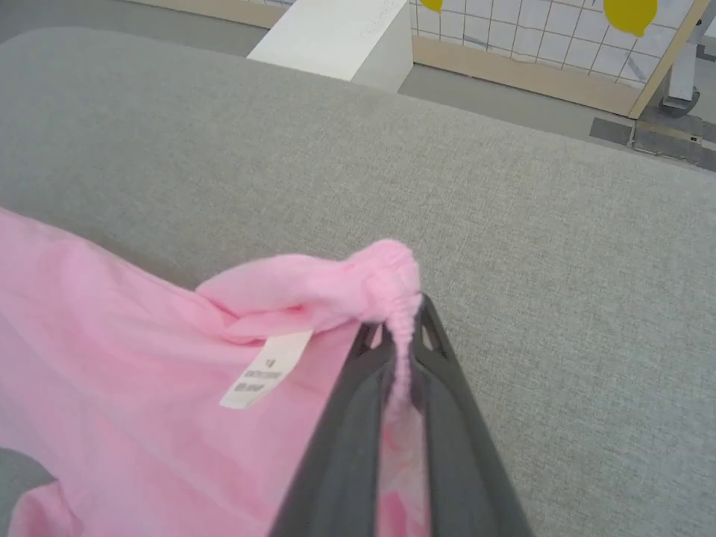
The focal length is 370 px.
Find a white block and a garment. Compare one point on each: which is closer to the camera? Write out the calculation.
White block: pixel (336, 38), depth ≈ 65.4 cm
Garment: pixel (77, 359), depth ≈ 18.1 cm
Comparison: 18.1 < 65.4
Closer to the camera: garment
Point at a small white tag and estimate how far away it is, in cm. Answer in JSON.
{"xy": [277, 349], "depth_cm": 16.4}
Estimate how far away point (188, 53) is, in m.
0.342
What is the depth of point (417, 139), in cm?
27.1
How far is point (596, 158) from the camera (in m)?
0.258
